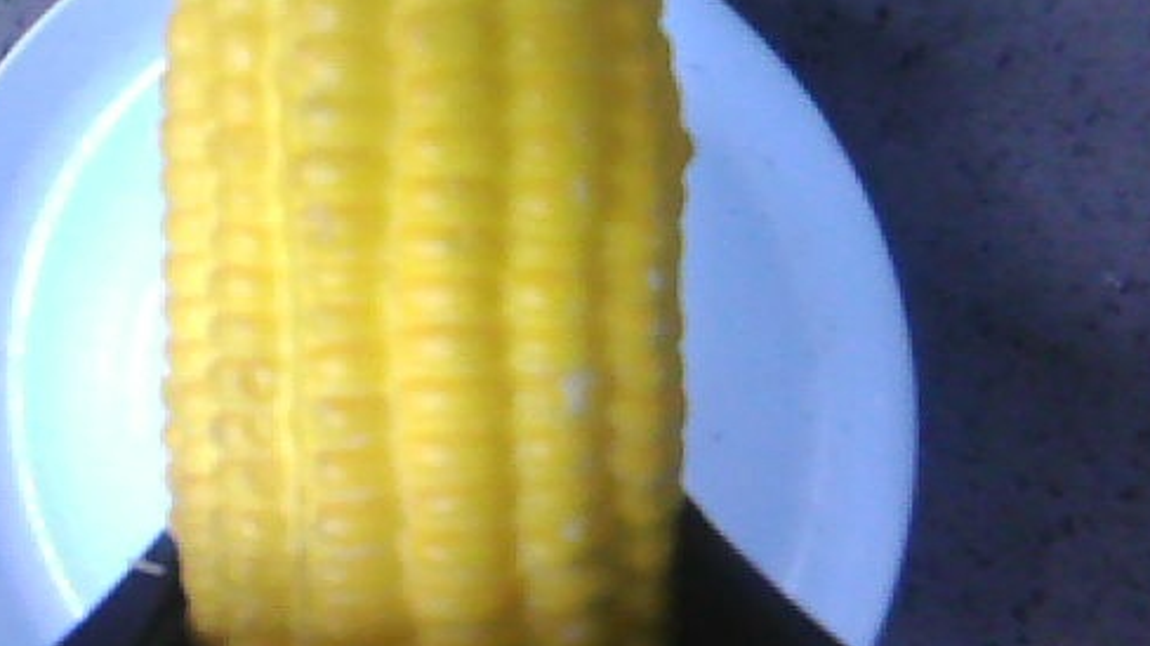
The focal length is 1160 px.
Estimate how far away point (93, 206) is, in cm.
23.2
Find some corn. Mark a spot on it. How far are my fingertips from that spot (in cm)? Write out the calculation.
Where the fingertips would meet: pixel (444, 607), depth ≈ 11.7 cm
Corn: pixel (430, 144), depth ≈ 8.4 cm
Forward = object depth - fingertip depth = 8.4 - 11.7 = -3.3 cm
Right of the fingertips ≈ -0.2 cm
Down from the fingertips ≈ -4.2 cm
Straight-line distance = √(forward² + right² + down²) = √((-3.3)² + (-0.2)² + (-4.2)²) = 5.3 cm
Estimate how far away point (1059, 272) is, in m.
0.196
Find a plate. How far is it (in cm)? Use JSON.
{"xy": [27, 310], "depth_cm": 23.4}
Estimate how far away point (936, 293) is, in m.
0.200
